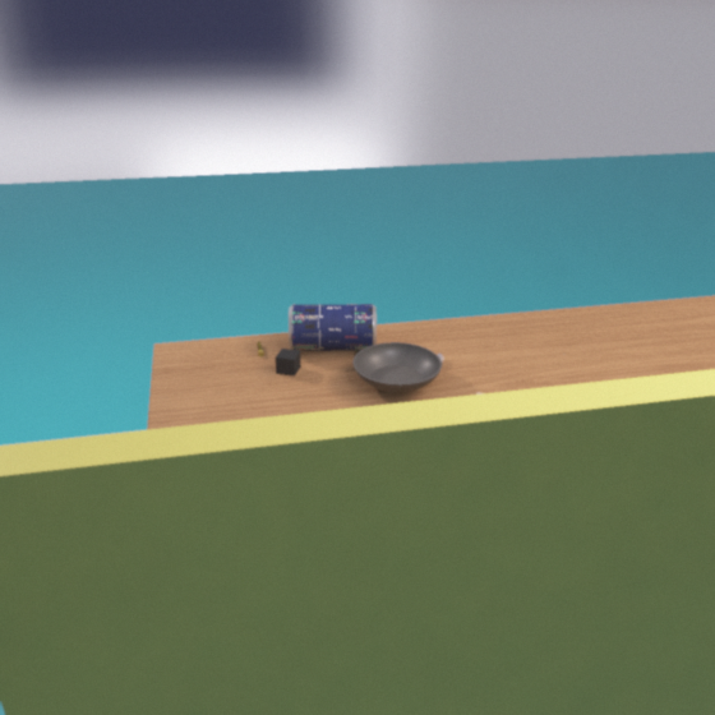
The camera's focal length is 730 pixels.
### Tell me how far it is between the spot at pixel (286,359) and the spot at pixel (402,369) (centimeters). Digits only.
15.7

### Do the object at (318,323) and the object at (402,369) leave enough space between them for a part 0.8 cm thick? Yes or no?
Yes

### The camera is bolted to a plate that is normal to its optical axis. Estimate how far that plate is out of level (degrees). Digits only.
62

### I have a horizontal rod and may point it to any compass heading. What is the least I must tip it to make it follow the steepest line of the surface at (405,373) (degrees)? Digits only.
1

